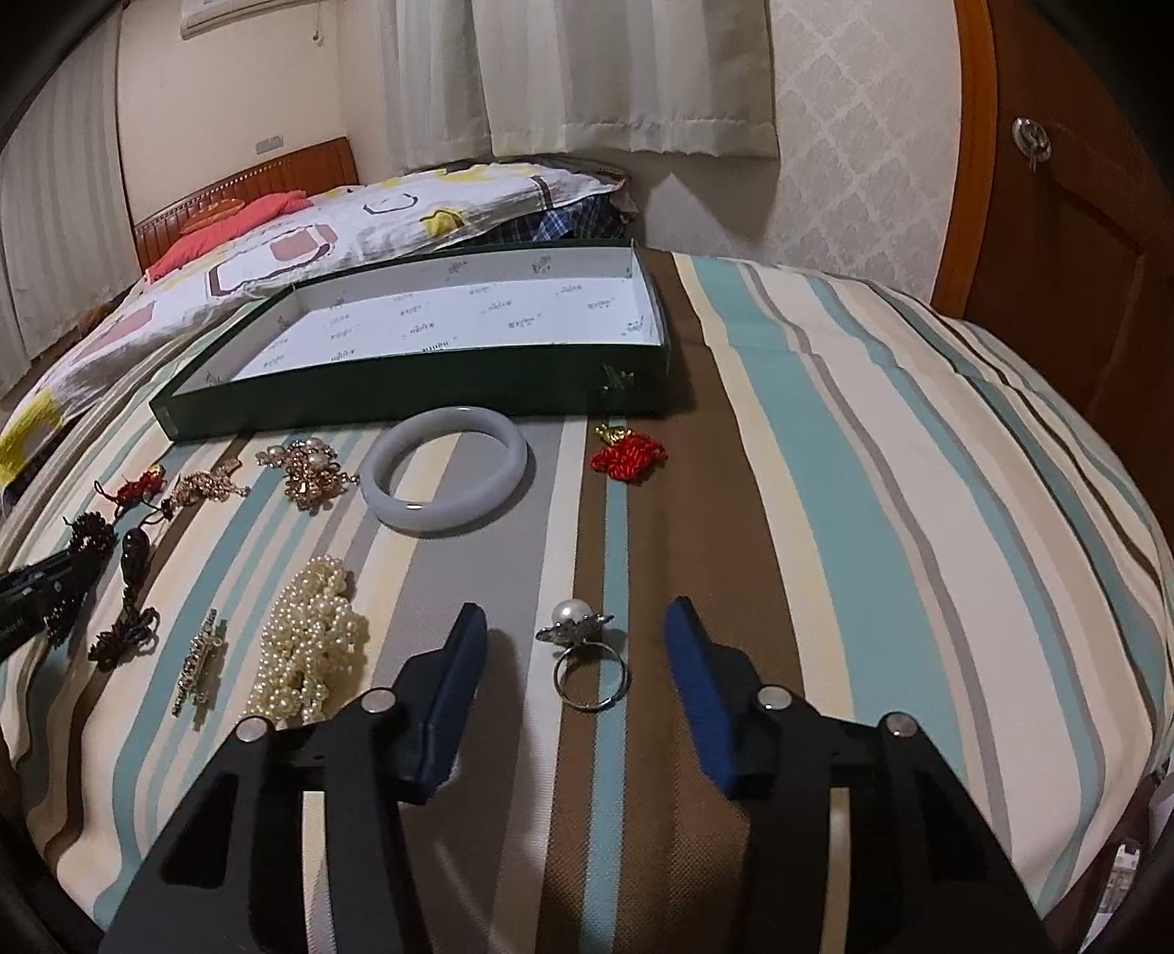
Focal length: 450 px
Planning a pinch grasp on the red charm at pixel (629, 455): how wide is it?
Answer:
25 millimetres.
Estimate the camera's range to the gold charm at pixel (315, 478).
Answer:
172 millimetres.
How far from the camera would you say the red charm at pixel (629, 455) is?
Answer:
171 millimetres.
